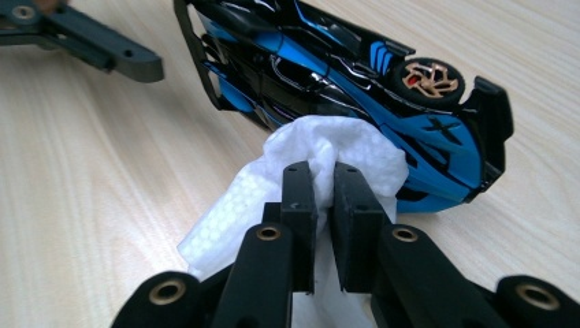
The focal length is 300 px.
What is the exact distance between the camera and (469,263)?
124 mm

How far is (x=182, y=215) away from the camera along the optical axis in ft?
0.477

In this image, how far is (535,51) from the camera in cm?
18.6

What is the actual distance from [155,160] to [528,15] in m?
0.263

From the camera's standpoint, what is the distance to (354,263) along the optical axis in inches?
2.84

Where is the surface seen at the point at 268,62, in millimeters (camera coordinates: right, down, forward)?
(-8, -41, 120)

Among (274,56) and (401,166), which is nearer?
(401,166)

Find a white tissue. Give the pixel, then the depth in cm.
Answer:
(328, 146), 9.1 cm

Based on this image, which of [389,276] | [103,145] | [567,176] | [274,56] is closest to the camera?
[389,276]

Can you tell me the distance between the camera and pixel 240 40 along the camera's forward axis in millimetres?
108

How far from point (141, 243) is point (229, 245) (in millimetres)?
76

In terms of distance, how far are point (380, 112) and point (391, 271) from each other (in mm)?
51

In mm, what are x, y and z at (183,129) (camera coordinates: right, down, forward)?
(-62, -20, 175)

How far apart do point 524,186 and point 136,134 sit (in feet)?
0.680

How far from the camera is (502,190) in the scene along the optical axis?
139 millimetres

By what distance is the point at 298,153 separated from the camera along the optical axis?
9.1 cm

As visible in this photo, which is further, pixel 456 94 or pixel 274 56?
pixel 274 56

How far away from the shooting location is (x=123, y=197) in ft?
0.503
